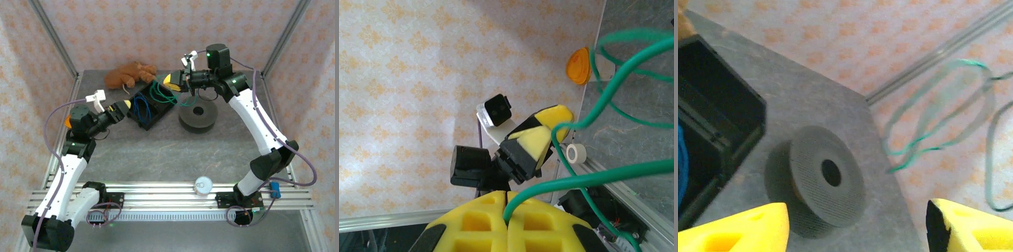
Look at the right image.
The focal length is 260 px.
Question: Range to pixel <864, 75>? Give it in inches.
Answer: Pixel <864, 75> sits about 35.5 inches away.

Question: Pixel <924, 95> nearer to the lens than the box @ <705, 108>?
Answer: No.

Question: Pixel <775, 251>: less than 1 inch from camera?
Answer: No.

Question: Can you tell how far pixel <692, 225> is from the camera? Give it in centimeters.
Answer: Maybe 34.1 centimeters.

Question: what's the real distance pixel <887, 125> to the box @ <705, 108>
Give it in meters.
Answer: About 0.677 meters apart.

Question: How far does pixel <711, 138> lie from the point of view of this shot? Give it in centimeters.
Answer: Depth: 32.5 centimeters.

